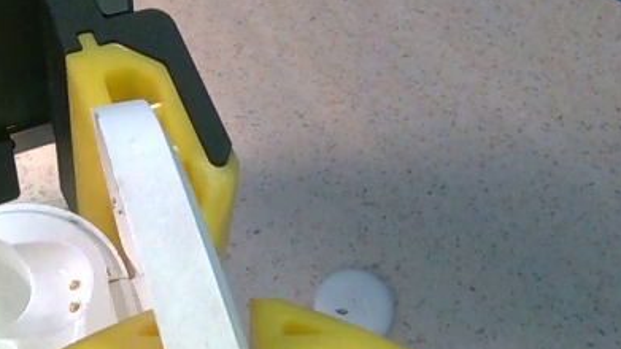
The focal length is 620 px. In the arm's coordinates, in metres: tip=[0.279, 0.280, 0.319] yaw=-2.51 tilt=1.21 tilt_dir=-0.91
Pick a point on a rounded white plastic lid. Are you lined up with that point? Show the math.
Rounded white plastic lid: pixel (354, 300)
Where the gripper would land, going straight down: (232, 332)
Error right in the picture ≈ 0.056 m
Error up in the picture ≈ 0.136 m
Picture right, in the arm's axes = (cos(yaw), sin(yaw)) = (cos(-2.51), sin(-2.51)) = (-0.807, -0.590)
Picture up, in the arm's axes = (-sin(yaw), cos(yaw)) = (0.590, -0.807)
Move = error right × picture right + error up × picture up = 0.056 × (-0.807, -0.590) + 0.136 × (0.590, -0.807) = (0.035, -0.143) m
New position = tip + move = (0.279, 0.280) + (0.035, -0.143) = (0.314, 0.137) m
Length of the move = √(0.035² + (-0.143)²) = 0.147 m
Lined up (within 0.02 m)? 0.147 ≥ 0.02, so no
